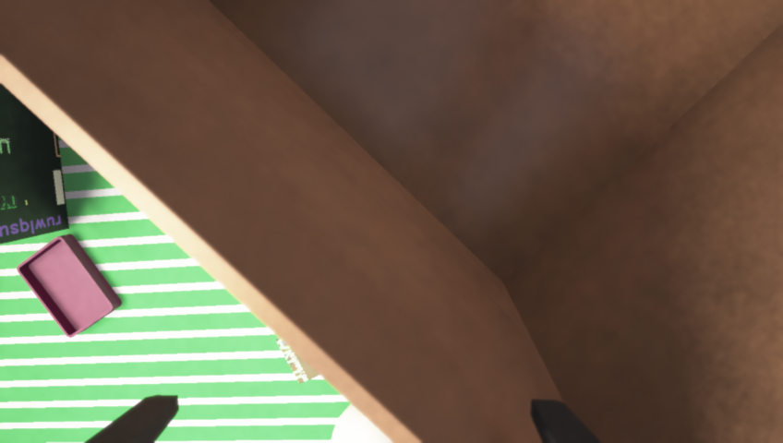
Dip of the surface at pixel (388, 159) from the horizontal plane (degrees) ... 0
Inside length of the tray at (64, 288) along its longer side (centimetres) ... 6.4
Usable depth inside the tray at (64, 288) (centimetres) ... 0.8
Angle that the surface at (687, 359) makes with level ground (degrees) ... 90
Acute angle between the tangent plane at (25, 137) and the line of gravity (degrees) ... 0
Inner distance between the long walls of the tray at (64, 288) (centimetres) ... 4.5
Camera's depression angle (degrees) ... 79
